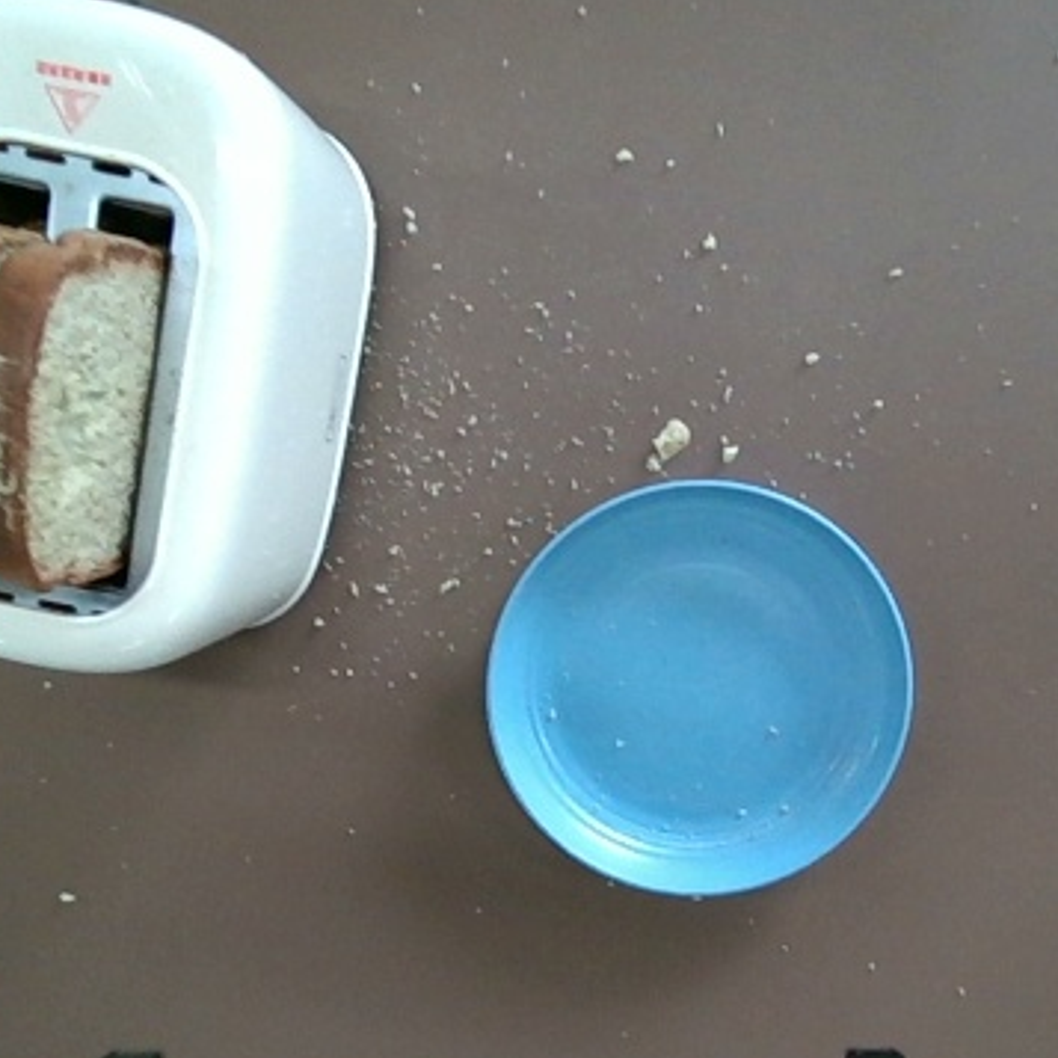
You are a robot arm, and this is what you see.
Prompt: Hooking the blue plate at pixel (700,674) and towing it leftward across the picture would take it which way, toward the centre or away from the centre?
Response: toward the centre

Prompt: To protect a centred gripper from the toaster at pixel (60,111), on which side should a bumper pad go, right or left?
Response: left

